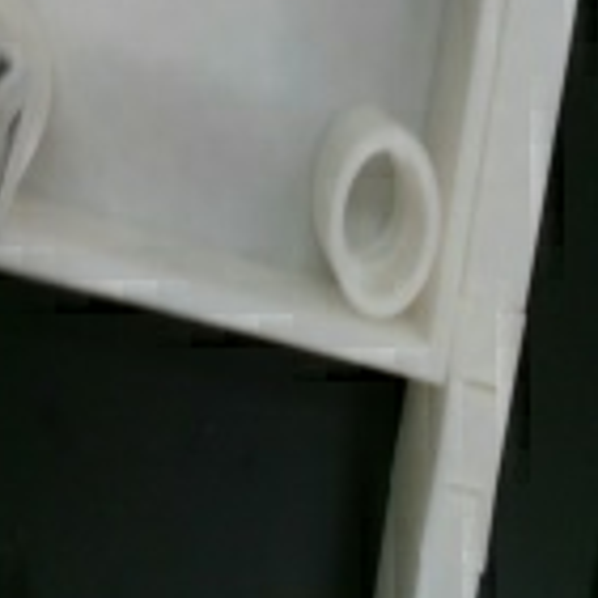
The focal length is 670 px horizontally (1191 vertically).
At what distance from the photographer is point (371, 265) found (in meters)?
0.210

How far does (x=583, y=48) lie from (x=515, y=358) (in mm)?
67

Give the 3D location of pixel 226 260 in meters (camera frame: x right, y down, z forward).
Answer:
(-0.023, -0.007, 0.209)

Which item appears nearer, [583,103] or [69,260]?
[69,260]

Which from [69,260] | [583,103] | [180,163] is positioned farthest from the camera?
[583,103]

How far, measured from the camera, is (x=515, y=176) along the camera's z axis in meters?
0.198

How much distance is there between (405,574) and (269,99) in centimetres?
9.8

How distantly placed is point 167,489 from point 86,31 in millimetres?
90

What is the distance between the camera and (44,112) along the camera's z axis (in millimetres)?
188

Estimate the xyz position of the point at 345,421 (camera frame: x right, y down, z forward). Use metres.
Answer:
(0.016, 0.024, 0.235)

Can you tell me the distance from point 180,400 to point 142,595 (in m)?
0.042

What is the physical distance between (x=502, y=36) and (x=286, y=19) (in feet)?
0.207

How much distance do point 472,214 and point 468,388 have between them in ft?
0.101

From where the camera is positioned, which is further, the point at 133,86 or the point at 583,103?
the point at 583,103

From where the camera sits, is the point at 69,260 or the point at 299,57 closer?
the point at 69,260

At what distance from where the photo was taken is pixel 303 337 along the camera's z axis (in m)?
0.197

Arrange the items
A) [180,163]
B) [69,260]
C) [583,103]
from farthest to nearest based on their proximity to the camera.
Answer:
[583,103]
[180,163]
[69,260]

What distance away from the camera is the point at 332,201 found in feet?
0.630

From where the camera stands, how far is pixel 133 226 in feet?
0.678

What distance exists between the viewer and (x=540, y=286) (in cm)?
24.0

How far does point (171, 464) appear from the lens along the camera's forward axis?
0.227 metres

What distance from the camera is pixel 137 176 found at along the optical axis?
20.5cm

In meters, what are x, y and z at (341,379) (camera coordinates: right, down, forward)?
(0.015, 0.016, 0.232)
